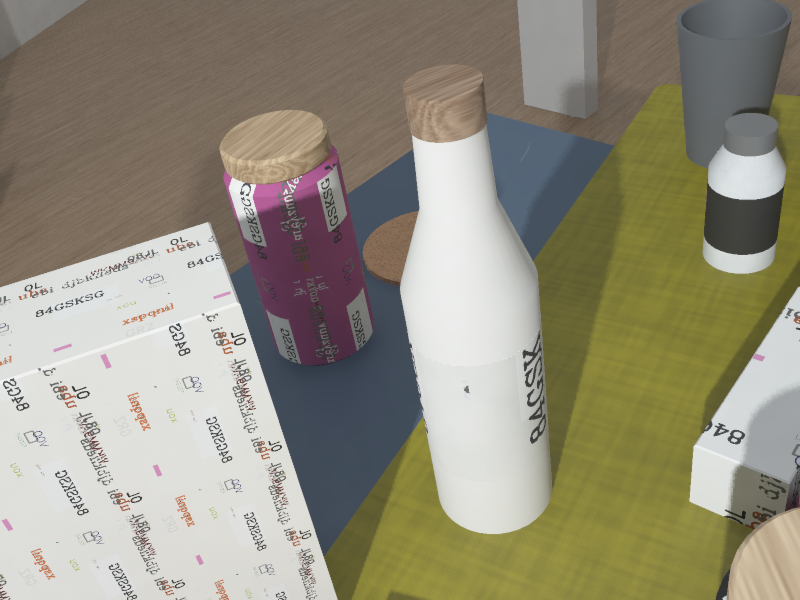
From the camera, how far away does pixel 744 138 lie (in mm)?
533

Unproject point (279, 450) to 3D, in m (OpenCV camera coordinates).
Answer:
(-0.047, 0.059, 0.354)

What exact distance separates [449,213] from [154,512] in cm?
16.3

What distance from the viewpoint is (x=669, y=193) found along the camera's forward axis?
2.185 ft

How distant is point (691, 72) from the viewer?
64.2cm

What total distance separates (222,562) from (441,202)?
0.574 ft

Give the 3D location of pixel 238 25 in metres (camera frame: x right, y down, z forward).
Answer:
(-0.569, -0.967, 3.189)

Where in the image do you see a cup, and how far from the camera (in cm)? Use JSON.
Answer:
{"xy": [727, 66], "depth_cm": 62.1}

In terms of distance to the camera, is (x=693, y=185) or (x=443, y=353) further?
(x=693, y=185)

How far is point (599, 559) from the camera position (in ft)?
1.423

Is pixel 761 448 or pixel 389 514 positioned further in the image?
pixel 389 514

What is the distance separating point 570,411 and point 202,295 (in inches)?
10.38

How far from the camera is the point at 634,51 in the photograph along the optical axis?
2556 millimetres

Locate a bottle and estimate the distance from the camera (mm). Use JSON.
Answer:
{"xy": [744, 196], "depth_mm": 548}

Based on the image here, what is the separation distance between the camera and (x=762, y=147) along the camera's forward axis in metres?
0.535

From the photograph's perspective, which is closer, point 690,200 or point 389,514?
point 389,514

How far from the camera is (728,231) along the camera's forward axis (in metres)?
0.568

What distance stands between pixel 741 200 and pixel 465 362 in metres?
0.261

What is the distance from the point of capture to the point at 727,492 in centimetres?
43.0
